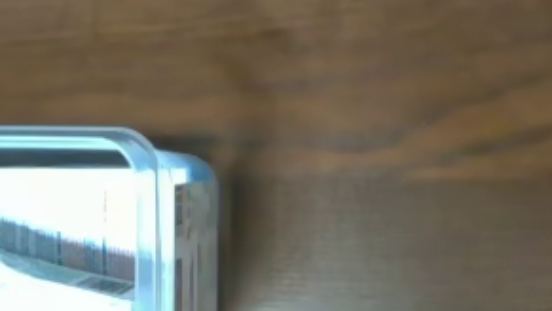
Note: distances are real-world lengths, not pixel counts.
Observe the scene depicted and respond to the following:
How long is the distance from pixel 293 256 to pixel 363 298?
40 millimetres

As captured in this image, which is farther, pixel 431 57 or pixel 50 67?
pixel 50 67

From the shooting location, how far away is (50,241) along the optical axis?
318 millimetres

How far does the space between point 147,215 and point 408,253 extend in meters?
0.131

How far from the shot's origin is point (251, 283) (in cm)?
32.1

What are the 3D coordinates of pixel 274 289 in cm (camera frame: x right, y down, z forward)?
(-0.1, 6.9, 31.8)

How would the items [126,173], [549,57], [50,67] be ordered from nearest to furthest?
[549,57]
[126,173]
[50,67]

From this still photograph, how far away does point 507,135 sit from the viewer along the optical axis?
288 mm

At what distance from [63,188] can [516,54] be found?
23.3 centimetres

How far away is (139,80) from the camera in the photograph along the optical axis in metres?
0.342

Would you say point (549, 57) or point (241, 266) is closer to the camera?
point (549, 57)

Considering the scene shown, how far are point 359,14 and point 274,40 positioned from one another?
0.046 m

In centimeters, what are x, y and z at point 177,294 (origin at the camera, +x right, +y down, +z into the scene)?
(-4.2, 5.9, 26.0)

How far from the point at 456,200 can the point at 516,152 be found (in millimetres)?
35

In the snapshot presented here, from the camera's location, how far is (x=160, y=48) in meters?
0.338

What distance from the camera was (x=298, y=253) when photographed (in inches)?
12.39

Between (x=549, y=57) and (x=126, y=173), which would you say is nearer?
(x=549, y=57)

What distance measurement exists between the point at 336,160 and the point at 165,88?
0.336 feet

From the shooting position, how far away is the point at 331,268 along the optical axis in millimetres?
310

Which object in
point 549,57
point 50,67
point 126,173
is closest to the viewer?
point 549,57

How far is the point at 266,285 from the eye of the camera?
31.9cm

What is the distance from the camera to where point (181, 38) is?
33.5 cm

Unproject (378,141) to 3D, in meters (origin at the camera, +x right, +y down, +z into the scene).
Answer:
(0.050, -0.007, 0.305)
